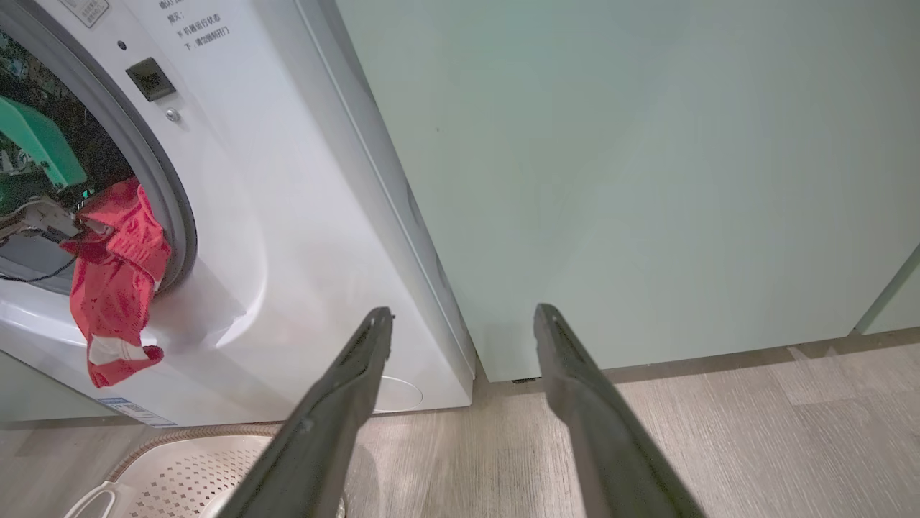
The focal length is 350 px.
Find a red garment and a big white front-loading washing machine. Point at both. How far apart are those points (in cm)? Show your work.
Red garment: at (123, 257), depth: about 29.5 cm
Big white front-loading washing machine: at (241, 121), depth: about 21.3 cm
Gap across the image: about 17.8 cm
Depth gap = 29.5 - 21.3 = 8.2 cm
Distance = sqrt(gap across the image^2 + depth gap^2) = sqrt(17.8^2 + 8.2^2) = 19.6 cm
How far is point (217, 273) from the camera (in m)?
0.34
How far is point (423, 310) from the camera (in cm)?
35.2
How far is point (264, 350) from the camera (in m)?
0.40
